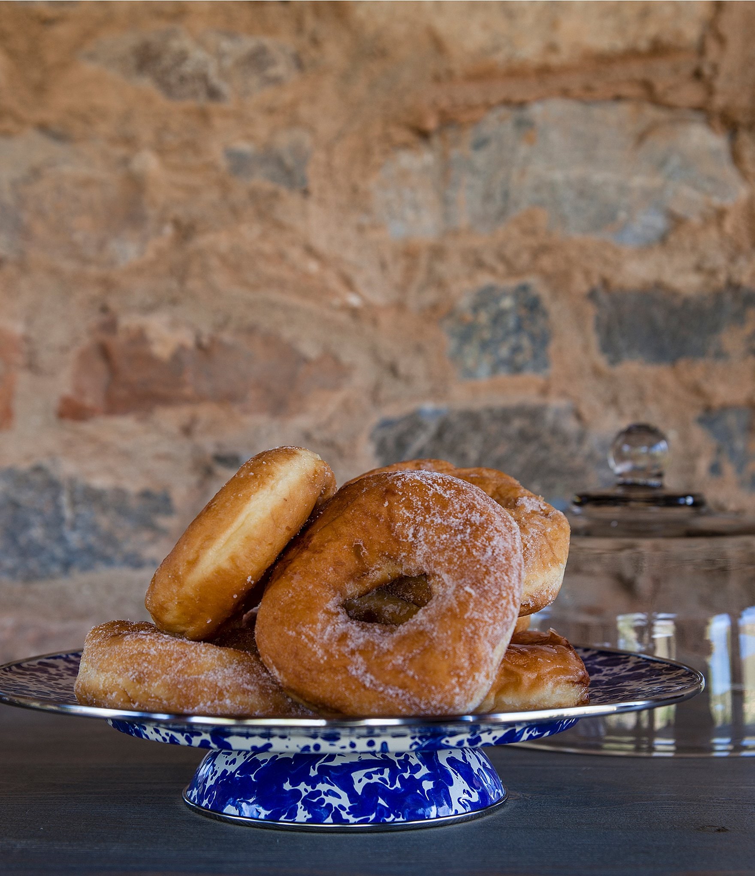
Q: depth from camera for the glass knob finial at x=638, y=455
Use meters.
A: About 0.817 meters
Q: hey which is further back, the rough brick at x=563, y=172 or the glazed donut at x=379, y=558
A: The rough brick
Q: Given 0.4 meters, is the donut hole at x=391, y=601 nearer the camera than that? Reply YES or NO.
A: NO
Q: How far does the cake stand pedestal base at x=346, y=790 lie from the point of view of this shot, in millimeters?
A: About 589 millimeters
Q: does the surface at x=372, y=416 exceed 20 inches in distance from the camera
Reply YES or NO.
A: YES
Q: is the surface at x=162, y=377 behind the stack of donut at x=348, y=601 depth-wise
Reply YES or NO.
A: YES
